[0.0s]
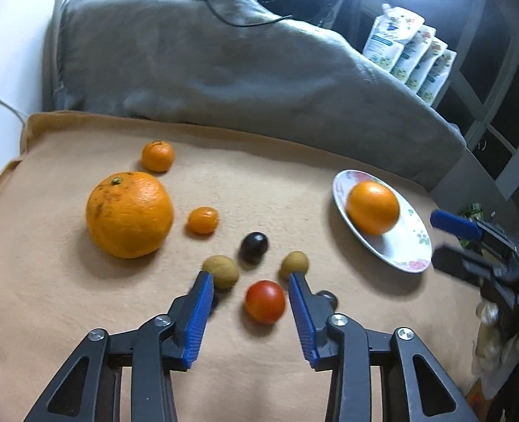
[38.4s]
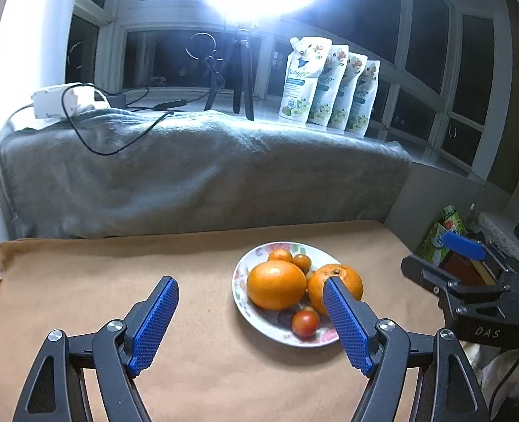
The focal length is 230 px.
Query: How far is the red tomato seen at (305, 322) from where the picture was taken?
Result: 0.23 metres.
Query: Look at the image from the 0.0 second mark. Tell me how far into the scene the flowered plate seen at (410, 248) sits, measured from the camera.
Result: 0.27 metres.
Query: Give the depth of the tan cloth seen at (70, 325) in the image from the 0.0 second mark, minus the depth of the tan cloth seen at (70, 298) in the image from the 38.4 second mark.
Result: -0.11 metres.
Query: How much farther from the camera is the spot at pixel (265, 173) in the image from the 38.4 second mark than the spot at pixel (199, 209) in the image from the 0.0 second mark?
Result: 0.15 metres.
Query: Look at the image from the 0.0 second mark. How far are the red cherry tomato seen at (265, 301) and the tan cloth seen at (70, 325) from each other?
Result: 0.14 metres.
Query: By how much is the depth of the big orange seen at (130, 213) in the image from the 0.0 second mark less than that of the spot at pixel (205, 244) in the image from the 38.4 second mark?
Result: 0.22 metres.
